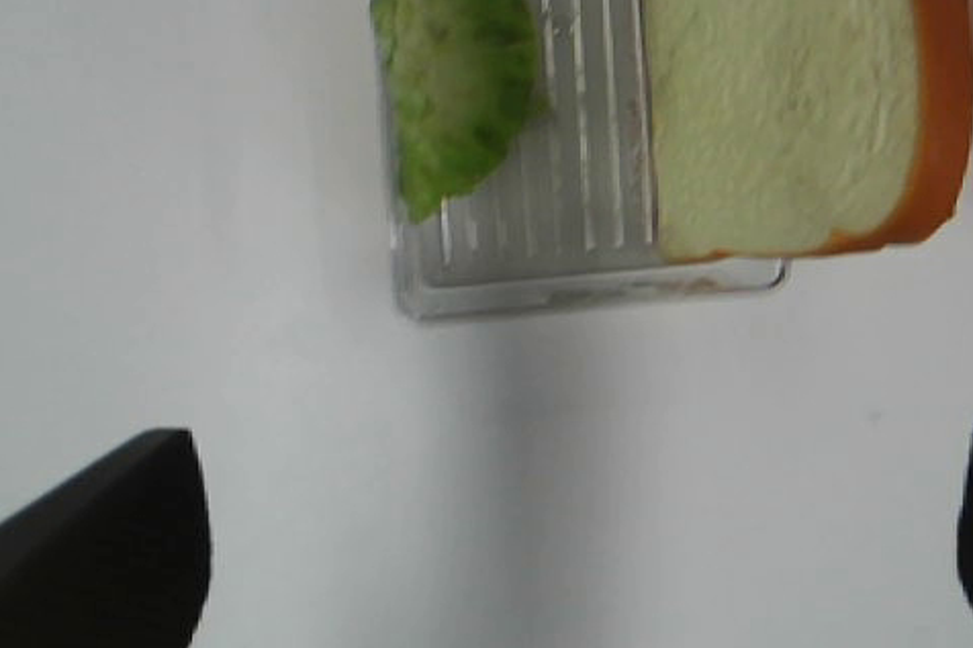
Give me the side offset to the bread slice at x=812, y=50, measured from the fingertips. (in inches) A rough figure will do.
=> 3 in right
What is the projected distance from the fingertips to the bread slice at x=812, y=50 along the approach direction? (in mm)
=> 187 mm
